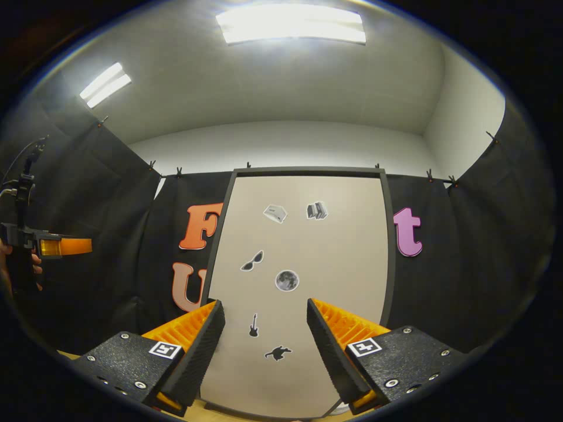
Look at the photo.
Q1. Taking the cabinet door at x=303, y=281 as the closer one, how much farther is the spot at x=333, y=181? In inches, please.
A1. 4.1 in

Q2. depth from camera for the spot at x=376, y=338
In inches, please.
A2. 2.6 in

Q3. What is the depth value of the spot at x=298, y=346? In inches, please.
A3. 10.7 in

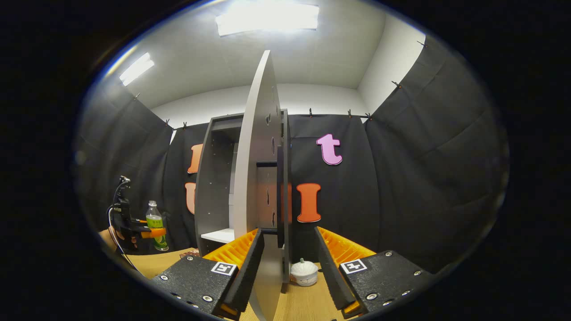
Q4. depth from camera for the spot at x=291, y=55
In inches, please.
A4. 58.2 in

Q5. What is the depth value of the small white lidded ceramic pot at x=304, y=271? In inches, please.
A5. 17.5 in

